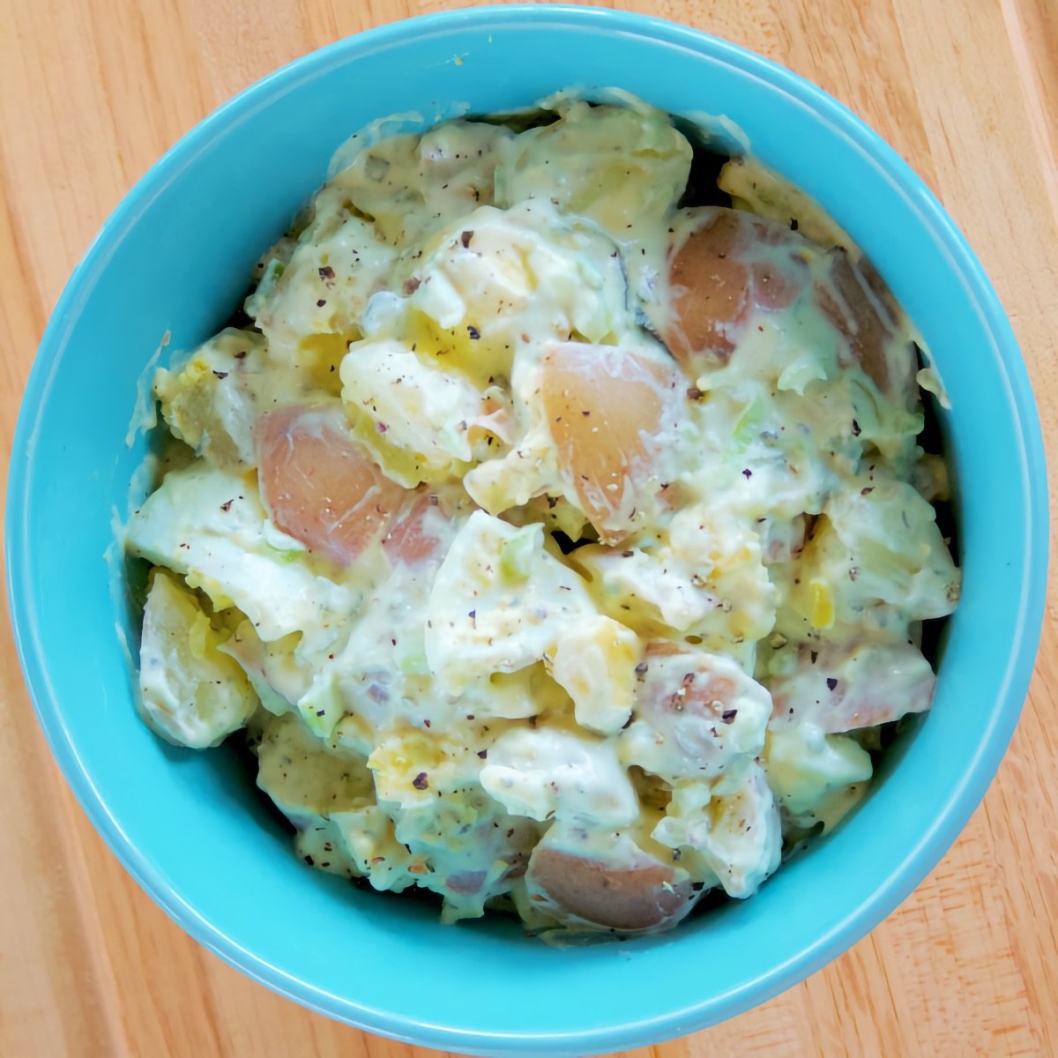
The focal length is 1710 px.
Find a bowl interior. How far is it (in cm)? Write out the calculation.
Position in the image: (216, 800)
Edge pixels: (268, 81), (712, 1015)
Apparent span = sqrt((712 - 268)^2 + (1015 - 81)^2) = 1034 px
True span ≈ 16.0 cm
Depth = focal length * true span / apparent span = 1710 * 16.0 / 1034 = 26.5 cm
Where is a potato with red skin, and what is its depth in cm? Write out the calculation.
Position in the image: (773, 284)
Edge pixels: (670, 260), (909, 343)
Apparent span = sqrt((909 - 670)^2 + (343 - 260)^2) = 253 px
True span ≈ 4.0 cm
Depth = focal length * true span / apparent span = 1710 * 4.0 / 253 = 27.0 cm
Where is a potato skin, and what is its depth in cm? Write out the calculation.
Position in the image: (608, 890)
Edge pixels: (528, 876), (693, 904)
Apparent span = sqrt((693 - 528)^2 + (904 - 876)^2) = 167 px
True span ≈ 2.7 cm
Depth = focal length * true span / apparent span = 1710 * 2.7 / 167 = 27.6 cm
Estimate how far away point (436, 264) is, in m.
0.265
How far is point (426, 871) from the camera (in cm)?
27.9
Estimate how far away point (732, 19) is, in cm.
29.4
